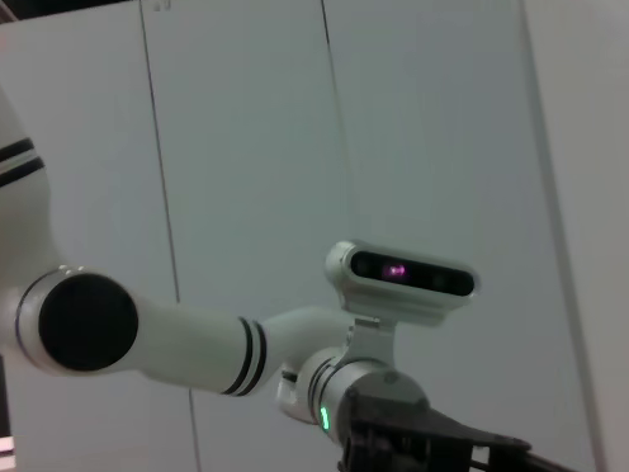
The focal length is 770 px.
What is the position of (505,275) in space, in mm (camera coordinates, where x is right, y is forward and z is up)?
(356, 1433, -75)

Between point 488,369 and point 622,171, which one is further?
point 488,369

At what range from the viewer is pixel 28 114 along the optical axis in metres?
1.580

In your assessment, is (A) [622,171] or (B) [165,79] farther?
(B) [165,79]

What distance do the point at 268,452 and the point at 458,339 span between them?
424 millimetres

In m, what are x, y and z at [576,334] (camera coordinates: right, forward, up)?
(0.479, 1.408, -0.180)

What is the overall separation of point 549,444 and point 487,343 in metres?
0.211

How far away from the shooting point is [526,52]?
1448 mm

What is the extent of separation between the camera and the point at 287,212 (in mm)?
1506

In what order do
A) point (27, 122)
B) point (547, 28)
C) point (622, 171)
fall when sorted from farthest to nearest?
point (27, 122) → point (547, 28) → point (622, 171)

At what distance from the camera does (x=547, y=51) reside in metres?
1.353

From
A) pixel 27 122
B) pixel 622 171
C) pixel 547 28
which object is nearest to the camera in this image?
pixel 622 171

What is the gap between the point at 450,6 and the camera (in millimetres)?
1481

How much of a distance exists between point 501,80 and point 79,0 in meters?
3.684

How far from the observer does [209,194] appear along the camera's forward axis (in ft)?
5.022

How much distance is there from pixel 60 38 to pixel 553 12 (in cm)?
96.5

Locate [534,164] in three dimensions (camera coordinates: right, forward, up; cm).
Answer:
(41.1, 143.7, 13.4)

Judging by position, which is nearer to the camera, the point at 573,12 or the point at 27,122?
the point at 573,12

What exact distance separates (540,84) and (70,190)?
0.937m

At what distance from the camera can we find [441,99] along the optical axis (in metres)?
1.473

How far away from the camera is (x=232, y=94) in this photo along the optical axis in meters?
1.536

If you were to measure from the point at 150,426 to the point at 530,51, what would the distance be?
3.350 ft

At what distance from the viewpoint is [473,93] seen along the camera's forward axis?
57.60 inches
